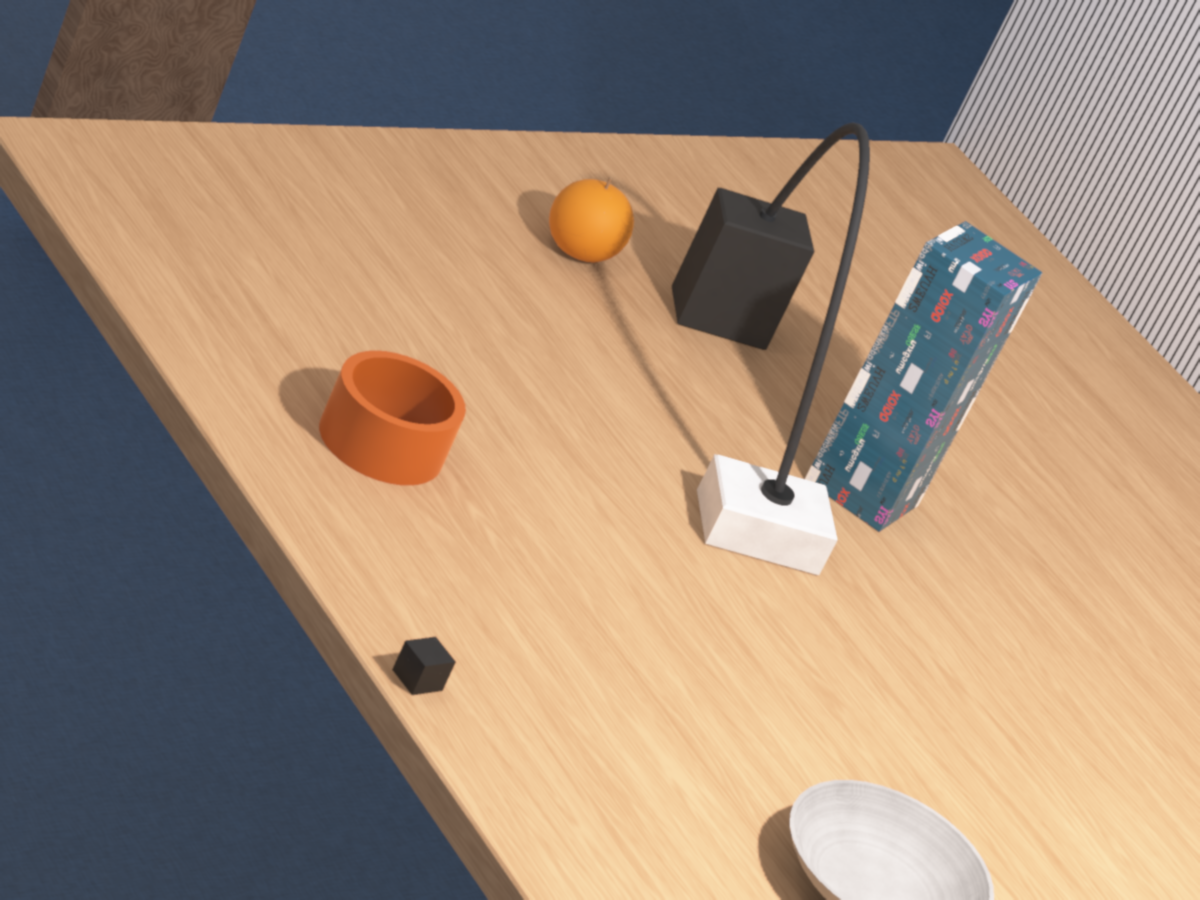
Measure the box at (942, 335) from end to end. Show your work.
Actual size ≈ 23.2 cm
Endpoints: (849, 510), (993, 240)
Apparent size = sqrt((993 - 849)^2 + (510 - 240)^2) = 306 px
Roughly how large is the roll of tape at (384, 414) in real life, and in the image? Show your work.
Actual size ≈ 9.1 cm
Endpoints: (331, 392), (452, 443)
Apparent size = sqrt((452 - 331)^2 + (443 - 392)^2) = 131 px
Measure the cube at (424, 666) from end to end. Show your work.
Actual size ≈ 4.1 cm
Endpoints: (405, 641), (442, 690)
Apparent size = sqrt((442 - 405)^2 + (690 - 641)^2) = 61 px
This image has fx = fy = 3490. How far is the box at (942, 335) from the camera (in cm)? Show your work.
Depth = focal length * actual size / apparent size = 3490 * 23.2 / 306 = 264.6 cm
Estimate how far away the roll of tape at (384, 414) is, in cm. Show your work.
Depth = focal length * actual size / apparent size = 3490 * 9.1 / 131 = 242.4 cm
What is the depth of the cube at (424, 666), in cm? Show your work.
Depth = focal length * actual size / apparent size = 3490 * 4.1 / 61 = 234.6 cm
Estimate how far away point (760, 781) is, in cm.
229.8
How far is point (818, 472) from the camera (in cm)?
262.4
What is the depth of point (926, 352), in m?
2.546
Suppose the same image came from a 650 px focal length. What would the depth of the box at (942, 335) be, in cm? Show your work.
Depth = focal length * actual size / apparent size = 650 * 23.2 / 306 = 49.3 cm
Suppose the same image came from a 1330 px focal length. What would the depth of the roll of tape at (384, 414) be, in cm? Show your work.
Depth = focal length * actual size / apparent size = 1330 * 9.1 / 131 = 92.4 cm
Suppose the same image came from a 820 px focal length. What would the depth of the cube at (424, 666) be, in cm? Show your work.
Depth = focal length * actual size / apparent size = 820 * 4.1 / 61 = 55.1 cm
